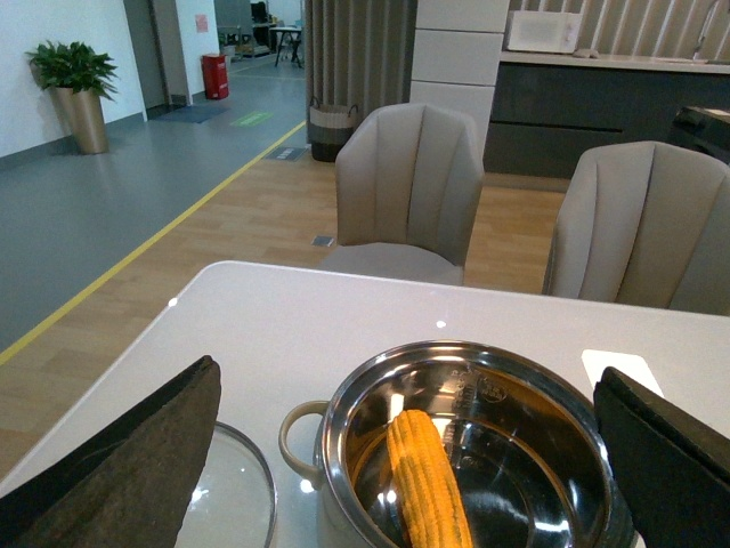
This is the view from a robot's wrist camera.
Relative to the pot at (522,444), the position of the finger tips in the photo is higher.
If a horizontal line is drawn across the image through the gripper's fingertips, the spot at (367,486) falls below it.
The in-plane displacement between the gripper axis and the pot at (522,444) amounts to 141 millimeters to the right and 277 millimeters down.
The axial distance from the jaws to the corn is 139 millimeters.
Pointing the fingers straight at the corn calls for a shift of 39 millimeters to the right and 237 millimeters down.
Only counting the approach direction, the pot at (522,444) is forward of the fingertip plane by 214 millimeters.
